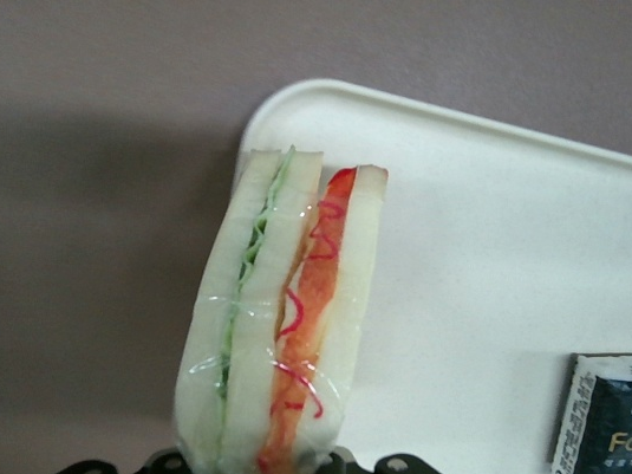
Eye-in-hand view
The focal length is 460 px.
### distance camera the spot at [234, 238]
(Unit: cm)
13.5 cm.

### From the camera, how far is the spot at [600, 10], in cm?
20.0 cm.

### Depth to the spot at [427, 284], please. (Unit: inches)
8.6 in.

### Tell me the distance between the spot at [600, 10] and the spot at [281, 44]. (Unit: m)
0.139 m.

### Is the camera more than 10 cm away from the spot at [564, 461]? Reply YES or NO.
YES.

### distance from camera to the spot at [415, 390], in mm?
230 mm.

